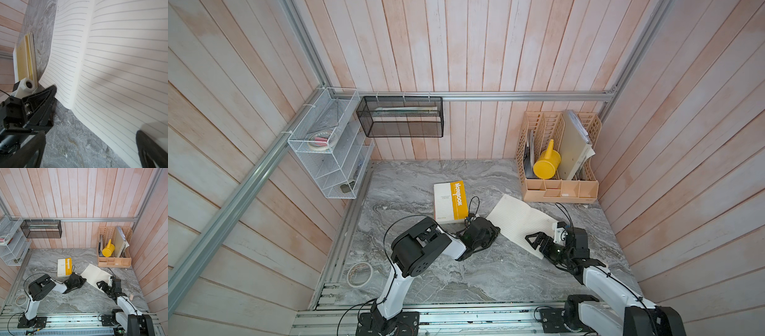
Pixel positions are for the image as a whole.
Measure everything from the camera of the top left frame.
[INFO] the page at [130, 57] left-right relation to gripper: Right.
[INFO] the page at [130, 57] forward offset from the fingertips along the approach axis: 44 mm.
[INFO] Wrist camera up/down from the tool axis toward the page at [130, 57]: Up.
